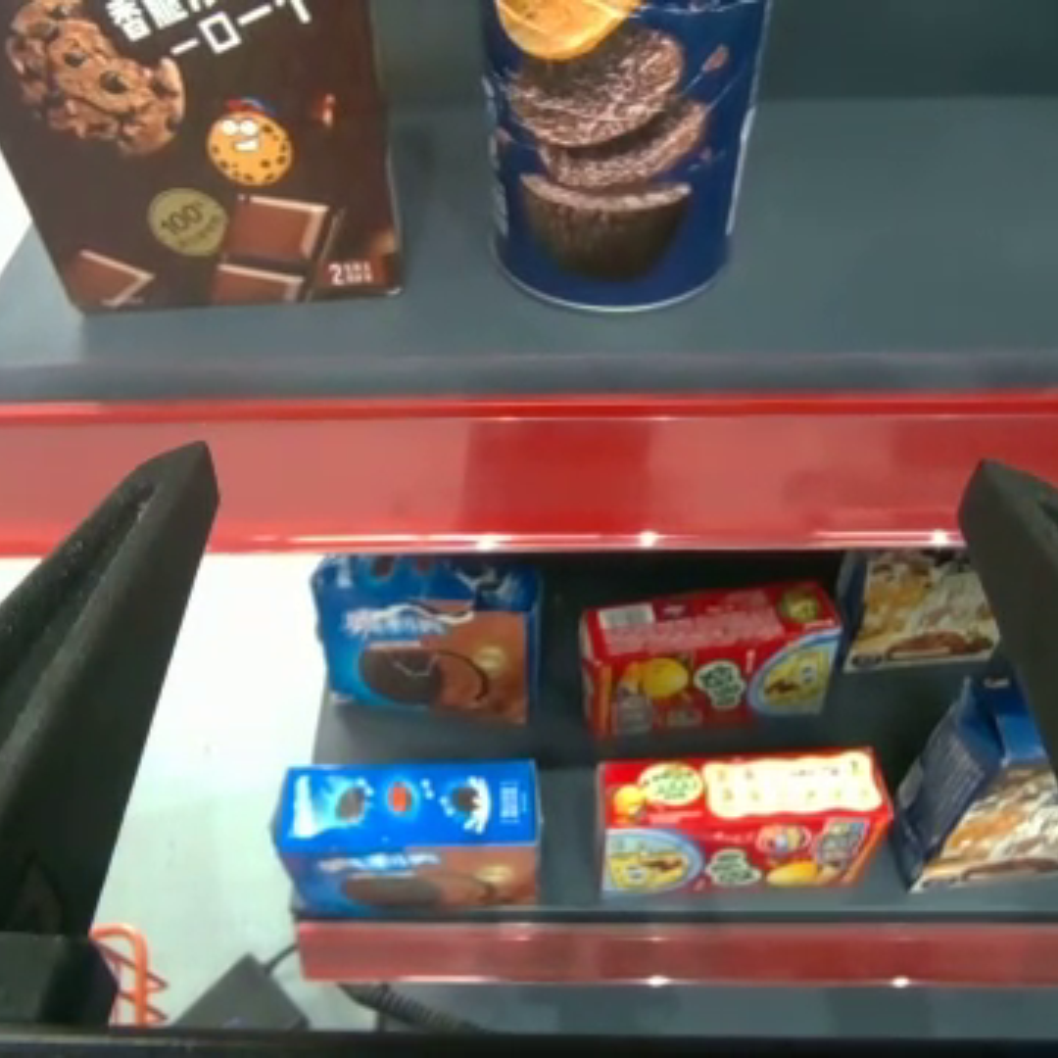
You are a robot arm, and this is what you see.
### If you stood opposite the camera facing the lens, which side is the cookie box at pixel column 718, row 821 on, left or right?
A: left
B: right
A

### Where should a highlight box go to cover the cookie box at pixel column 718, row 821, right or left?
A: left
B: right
B

